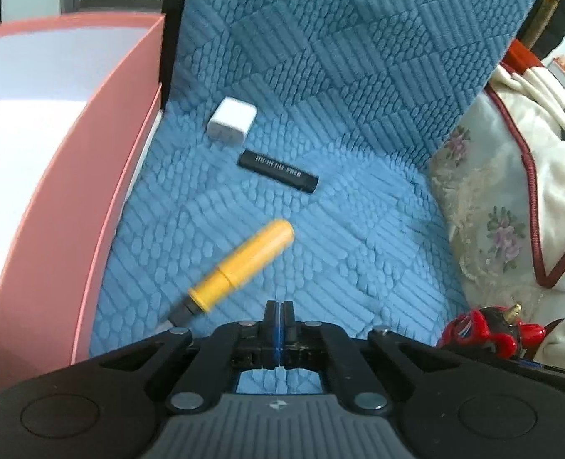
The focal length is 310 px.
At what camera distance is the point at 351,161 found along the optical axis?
0.380 metres

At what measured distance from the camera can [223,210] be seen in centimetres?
27.8

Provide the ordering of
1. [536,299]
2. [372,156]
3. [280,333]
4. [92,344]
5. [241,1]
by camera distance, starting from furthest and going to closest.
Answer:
[372,156], [241,1], [536,299], [92,344], [280,333]

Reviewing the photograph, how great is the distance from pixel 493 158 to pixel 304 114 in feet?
0.793

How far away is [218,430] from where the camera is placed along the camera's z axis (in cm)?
5.1

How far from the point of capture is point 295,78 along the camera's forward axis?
323 millimetres

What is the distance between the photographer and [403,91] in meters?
0.326

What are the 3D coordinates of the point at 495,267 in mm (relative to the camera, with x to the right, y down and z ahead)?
(236, 40, 286)

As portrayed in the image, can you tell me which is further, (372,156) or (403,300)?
(372,156)

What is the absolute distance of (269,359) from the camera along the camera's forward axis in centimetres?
9.8

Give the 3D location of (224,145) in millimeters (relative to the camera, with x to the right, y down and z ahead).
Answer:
(-63, -91, 326)

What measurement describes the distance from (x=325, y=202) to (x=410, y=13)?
0.230m

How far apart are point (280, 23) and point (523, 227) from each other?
0.329 m

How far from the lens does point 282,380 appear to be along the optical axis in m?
0.210

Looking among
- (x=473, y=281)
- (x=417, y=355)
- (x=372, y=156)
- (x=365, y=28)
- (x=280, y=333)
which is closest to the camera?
(x=417, y=355)

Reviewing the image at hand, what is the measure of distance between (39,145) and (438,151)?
516 millimetres

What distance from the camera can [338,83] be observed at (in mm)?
327

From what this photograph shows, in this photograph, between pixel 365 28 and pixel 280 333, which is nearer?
pixel 280 333

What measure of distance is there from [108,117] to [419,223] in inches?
13.19

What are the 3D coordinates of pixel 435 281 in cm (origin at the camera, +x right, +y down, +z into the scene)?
(17.0, 5.7, 31.4)

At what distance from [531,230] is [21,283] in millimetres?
380

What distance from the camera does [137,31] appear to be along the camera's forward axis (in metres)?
0.238

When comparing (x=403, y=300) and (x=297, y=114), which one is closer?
(x=403, y=300)
